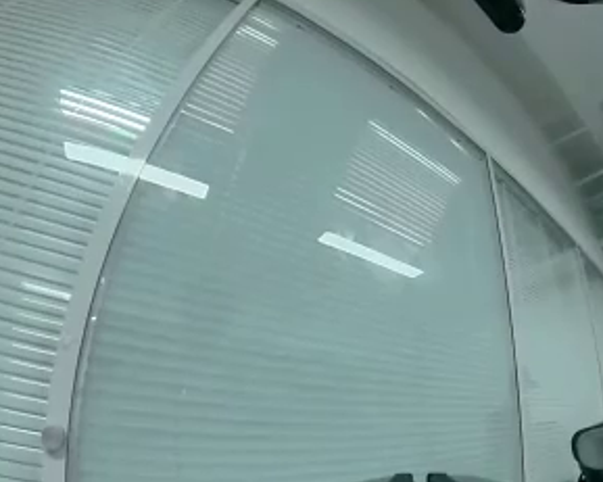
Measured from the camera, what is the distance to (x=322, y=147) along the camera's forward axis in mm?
818

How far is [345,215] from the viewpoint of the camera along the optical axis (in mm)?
747

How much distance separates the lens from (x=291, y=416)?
48.0 cm

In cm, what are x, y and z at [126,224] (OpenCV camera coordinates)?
(-27.9, -3.5, 52.1)

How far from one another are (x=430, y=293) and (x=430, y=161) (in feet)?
1.61

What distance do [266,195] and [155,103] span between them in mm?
296

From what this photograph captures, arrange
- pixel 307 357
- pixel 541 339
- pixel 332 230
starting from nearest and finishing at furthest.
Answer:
1. pixel 307 357
2. pixel 332 230
3. pixel 541 339

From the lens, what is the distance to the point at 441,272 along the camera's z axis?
81.1 centimetres

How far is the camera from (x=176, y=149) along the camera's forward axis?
24.87 inches

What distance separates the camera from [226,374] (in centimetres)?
47.5

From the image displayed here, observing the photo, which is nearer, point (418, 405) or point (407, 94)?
point (418, 405)

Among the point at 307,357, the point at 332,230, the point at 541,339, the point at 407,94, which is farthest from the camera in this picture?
the point at 407,94

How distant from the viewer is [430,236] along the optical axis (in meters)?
0.85

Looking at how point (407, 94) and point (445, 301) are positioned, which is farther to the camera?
point (407, 94)

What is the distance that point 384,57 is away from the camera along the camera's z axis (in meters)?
1.15

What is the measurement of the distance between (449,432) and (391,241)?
50.3 centimetres

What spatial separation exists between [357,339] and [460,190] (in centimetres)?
72.3

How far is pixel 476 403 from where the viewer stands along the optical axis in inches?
25.76

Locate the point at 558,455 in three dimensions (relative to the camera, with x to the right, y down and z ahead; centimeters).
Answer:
(87.6, 74.6, 68.2)

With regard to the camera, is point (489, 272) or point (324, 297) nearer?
point (324, 297)

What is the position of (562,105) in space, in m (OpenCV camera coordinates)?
(1.713, -1.104, 1.741)

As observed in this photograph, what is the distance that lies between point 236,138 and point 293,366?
483 mm

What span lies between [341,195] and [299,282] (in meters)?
0.27
